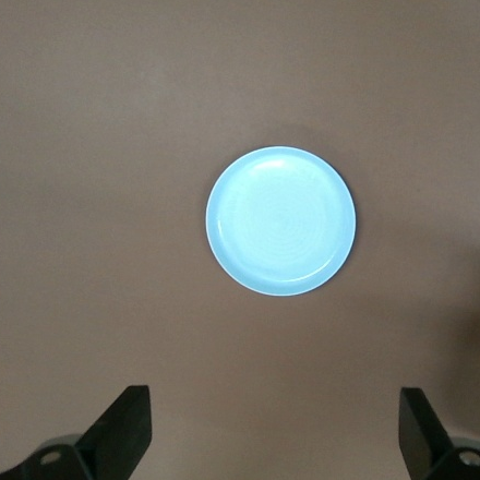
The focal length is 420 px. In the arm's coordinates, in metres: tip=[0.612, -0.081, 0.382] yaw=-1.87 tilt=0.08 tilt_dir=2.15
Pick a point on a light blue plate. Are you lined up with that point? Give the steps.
Light blue plate: pixel (279, 213)
Where the gripper would land: (309, 254)
Gap right in the image: about -0.036 m
Gap up in the image: about 0.053 m
Image right, in the arm's axes = (cos(yaw), sin(yaw)) = (cos(-1.87), sin(-1.87)) = (-0.295, -0.956)
Image up, in the arm's axes = (-sin(yaw), cos(yaw)) = (0.956, -0.295)
Move = gap right * image right + gap up * image up = -0.036 * (-0.295, -0.956) + 0.053 * (0.956, -0.295) = (0.061, 0.019) m
Target = tip + move = (0.612, -0.081) + (0.061, 0.019) = (0.673, -0.062) m
Length of the move = sqrt(0.061^2 + 0.019^2) = 0.064 m
Lined up (within 0.02 m)? 0.064 >= 0.02, so no
